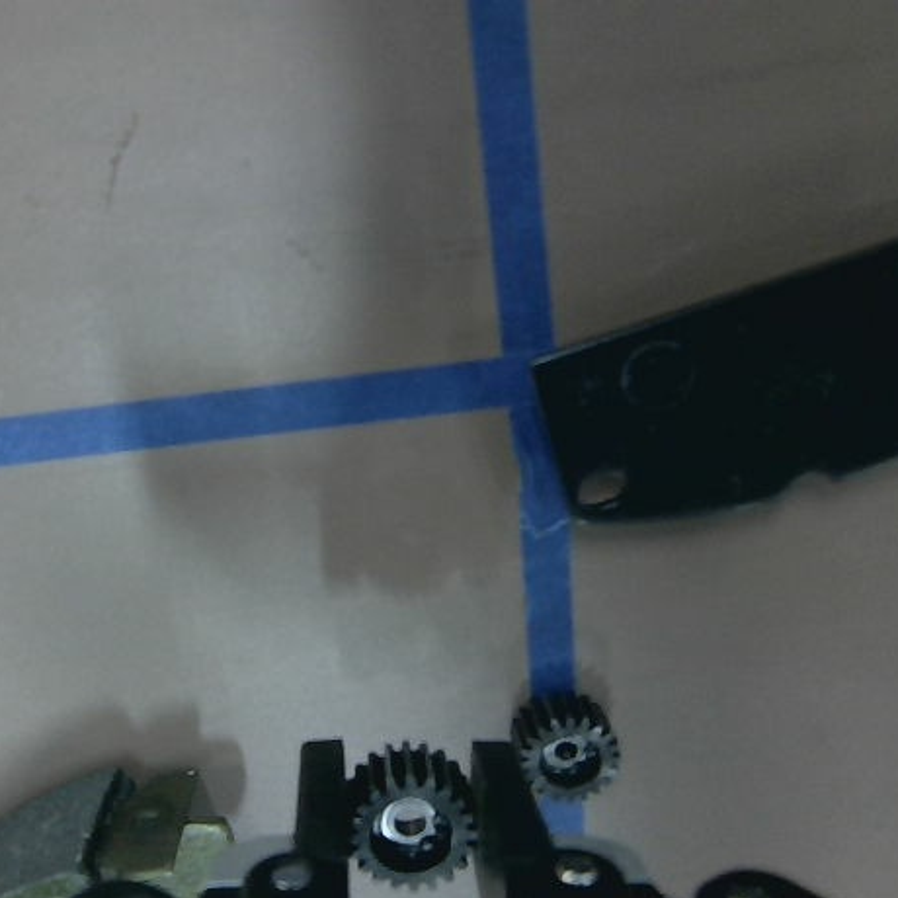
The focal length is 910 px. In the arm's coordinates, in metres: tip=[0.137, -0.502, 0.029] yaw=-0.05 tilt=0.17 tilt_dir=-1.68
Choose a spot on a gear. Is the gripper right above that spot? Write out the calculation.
Gear: pixel (412, 818)
Spot straight below the gripper: (396, 685)
Gap right in the picture ≈ 0.000 m
Gap up in the picture ≈ 0.009 m, ignoring height (the point only appears below the landing spot because of the viewpoint)
Picture right, in the arm's axes = (cos(yaw), sin(yaw)) = (cos(-0.05), sin(-0.05)) = (0.999, -0.050)
Picture up, in the arm's axes = (-sin(yaw), cos(yaw)) = (0.050, 0.999)
Move = gap right × picture right + gap up × picture up = 0.000 × (0.999, -0.050) + 0.009 × (0.050, 0.999) = (0.000, 0.009) m
New position = tip + move = (0.137, -0.502) + (0.000, 0.009) = (0.137, -0.493) m
Distance to move = √(0.000² + 0.009²) = 0.009 m
Lined up (within 0.02 m)? 0.009 < 0.02, so yes
